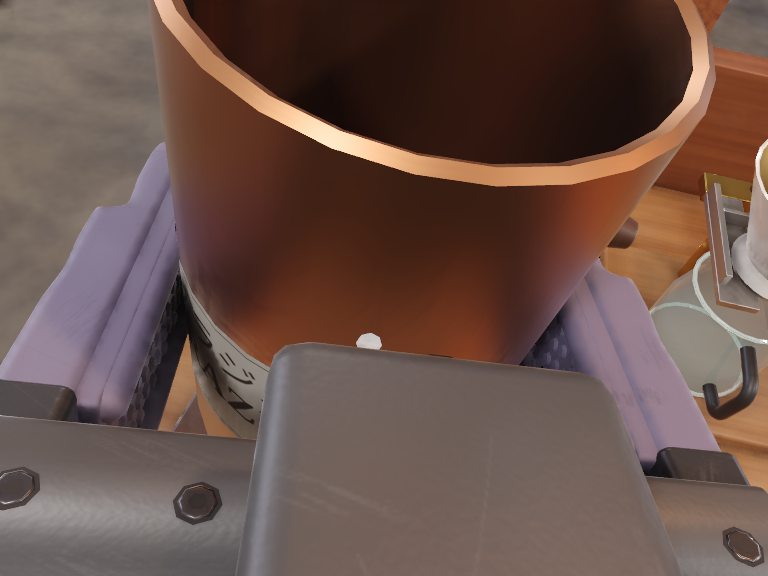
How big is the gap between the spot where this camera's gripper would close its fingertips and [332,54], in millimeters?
41

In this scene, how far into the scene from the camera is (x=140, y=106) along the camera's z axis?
1.916 meters

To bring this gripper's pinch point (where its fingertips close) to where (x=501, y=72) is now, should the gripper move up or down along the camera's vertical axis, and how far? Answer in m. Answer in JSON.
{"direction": "up", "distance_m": 0.026}

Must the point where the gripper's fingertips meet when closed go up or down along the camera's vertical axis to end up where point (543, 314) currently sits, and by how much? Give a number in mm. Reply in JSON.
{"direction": "down", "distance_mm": 20}

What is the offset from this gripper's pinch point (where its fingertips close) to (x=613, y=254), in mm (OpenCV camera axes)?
(233, -17, 491)

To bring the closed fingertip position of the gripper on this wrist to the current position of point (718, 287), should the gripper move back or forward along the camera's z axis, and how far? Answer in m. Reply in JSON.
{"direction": "forward", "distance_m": 0.321}

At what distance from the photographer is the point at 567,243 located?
3.05 inches

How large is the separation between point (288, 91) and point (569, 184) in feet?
0.271

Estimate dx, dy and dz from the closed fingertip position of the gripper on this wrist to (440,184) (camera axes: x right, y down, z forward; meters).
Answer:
(0.010, 0.006, -0.094)

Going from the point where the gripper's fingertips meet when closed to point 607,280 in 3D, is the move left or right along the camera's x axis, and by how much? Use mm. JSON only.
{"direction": "right", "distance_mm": 48}

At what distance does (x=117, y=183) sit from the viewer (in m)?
1.745

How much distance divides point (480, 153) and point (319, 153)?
0.086m

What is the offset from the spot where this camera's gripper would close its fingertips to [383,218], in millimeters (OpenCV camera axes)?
(4, 9, -89)

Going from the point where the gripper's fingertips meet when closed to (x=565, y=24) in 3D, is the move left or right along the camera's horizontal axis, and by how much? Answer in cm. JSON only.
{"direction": "right", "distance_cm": 3.6}

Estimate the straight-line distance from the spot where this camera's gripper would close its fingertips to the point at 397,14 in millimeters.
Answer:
49

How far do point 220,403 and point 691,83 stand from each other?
0.100m

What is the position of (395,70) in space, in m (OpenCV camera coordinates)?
(0.002, -0.046, 0.136)

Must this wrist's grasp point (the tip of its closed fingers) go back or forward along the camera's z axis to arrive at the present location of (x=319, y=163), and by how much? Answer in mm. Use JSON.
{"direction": "back", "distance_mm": 92}

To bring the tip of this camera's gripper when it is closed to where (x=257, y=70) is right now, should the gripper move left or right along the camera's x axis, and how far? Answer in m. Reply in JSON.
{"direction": "left", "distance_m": 0.020}

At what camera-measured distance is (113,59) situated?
201.6cm
